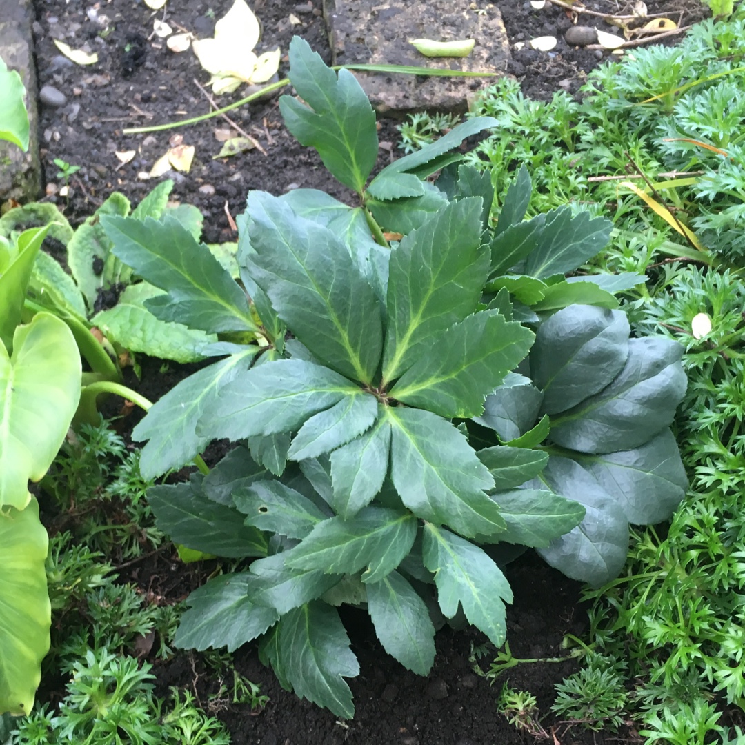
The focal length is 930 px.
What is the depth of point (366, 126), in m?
0.678
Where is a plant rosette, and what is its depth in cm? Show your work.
Position in the image: (367, 399)
Edge pixels: (325, 706), (352, 75)
Size in pixels = √((352 − 325)² + (706 − 75)²) = 632 px
Real size ≈ 40.0 cm
Depth = focal length × real size / size in pixels = 930 × 40.0 / 632 = 58.9 cm
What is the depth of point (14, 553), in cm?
65.9
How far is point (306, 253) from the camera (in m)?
0.557
